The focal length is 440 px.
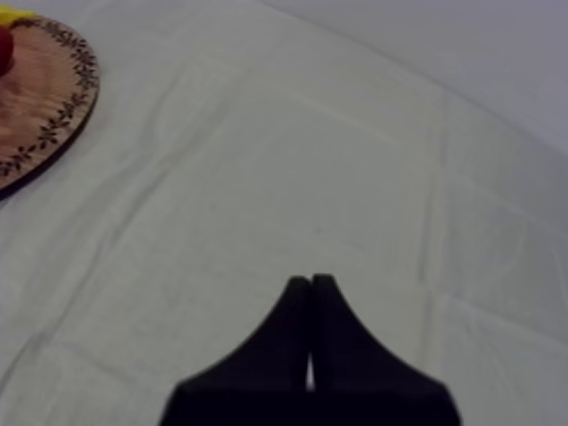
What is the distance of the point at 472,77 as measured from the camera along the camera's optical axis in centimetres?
56.0

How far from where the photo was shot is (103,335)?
259mm

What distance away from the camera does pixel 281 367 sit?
0.065 meters

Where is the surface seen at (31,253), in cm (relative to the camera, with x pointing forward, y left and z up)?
(28.7, 18.8, -2.9)

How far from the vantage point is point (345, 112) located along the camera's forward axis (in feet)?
1.559

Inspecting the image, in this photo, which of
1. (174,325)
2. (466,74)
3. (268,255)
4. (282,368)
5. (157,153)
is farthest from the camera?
(466,74)

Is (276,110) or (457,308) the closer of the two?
(457,308)

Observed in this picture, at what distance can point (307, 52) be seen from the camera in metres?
0.545

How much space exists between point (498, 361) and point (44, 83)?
50.4 cm

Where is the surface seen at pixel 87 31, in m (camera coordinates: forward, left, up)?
(0.489, 0.255, 0.230)

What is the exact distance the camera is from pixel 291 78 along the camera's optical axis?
19.58 inches

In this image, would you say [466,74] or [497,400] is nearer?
[497,400]

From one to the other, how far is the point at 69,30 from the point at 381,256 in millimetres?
456

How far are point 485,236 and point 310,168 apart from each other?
0.607 feet

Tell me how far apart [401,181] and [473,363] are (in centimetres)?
19.3

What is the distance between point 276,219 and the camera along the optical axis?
0.354 meters

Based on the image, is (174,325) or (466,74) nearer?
(174,325)

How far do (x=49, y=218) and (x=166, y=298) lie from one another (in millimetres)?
119

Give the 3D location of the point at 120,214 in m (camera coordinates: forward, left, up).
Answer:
(0.327, 0.127, -0.001)

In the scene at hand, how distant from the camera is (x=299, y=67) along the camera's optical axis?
51.6cm

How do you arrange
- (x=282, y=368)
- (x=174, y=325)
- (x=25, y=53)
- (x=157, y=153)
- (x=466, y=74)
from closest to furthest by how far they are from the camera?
(x=282, y=368) → (x=174, y=325) → (x=157, y=153) → (x=25, y=53) → (x=466, y=74)

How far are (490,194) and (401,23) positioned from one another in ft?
0.903

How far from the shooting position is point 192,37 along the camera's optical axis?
51.4 centimetres
